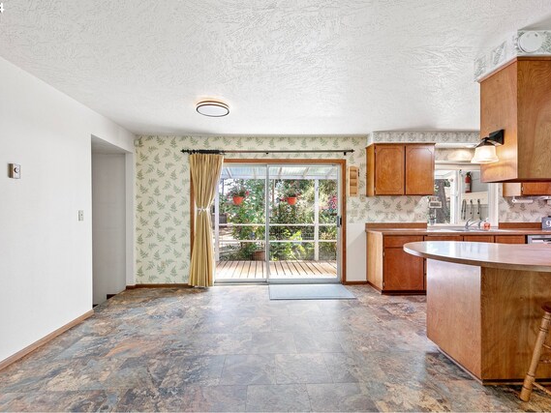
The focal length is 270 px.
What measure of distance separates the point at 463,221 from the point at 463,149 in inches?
48.6

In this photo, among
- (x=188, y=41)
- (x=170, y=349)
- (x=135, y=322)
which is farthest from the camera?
(x=135, y=322)

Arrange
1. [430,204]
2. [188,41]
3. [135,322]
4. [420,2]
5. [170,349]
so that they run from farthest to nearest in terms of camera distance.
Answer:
[430,204], [135,322], [170,349], [188,41], [420,2]

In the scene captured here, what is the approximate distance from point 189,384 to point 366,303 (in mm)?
2458

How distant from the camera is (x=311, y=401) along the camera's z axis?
172 centimetres

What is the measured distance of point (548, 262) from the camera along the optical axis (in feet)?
5.31

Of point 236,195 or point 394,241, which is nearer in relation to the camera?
point 394,241

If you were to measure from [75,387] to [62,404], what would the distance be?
18 cm

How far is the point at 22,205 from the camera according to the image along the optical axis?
7.36 feet

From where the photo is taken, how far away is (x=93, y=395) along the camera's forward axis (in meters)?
1.78

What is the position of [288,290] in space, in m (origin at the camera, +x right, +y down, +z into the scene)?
(0.19, 1.26, 4.08)

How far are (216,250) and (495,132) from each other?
437 centimetres

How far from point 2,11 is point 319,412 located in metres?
3.05

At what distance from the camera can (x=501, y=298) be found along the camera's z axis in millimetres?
1885

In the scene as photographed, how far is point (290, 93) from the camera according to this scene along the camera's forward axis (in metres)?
2.73

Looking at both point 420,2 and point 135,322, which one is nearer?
point 420,2

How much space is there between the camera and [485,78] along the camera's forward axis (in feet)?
7.07

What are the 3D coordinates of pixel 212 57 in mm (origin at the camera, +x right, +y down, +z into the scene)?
(-484, -1143, 2071)

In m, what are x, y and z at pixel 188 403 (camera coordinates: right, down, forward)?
(-0.55, 1.25, 1.71)

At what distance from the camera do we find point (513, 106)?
1909 millimetres

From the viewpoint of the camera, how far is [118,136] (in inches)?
146

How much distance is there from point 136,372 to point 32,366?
868 millimetres

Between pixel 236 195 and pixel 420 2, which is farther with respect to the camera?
pixel 236 195
